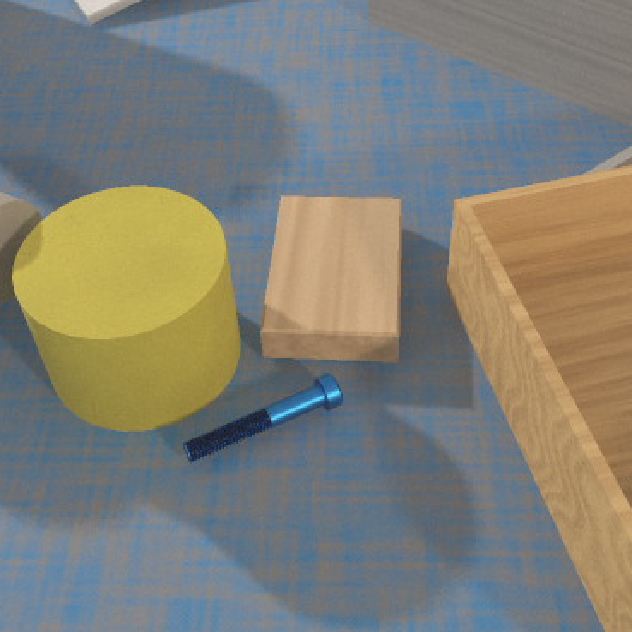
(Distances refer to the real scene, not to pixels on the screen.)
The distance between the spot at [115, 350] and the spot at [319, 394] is 5.5 centimeters.
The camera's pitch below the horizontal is 49 degrees.
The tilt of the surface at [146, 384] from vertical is 0 degrees.
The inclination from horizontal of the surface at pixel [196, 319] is 90 degrees.
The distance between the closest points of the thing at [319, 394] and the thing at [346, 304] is 0.9 centimeters.
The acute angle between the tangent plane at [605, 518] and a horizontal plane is 90 degrees.
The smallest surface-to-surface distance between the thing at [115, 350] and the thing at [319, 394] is 1.0 centimeters.
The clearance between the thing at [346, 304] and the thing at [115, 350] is 0.7 centimeters.
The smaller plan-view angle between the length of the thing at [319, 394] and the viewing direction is 66 degrees.
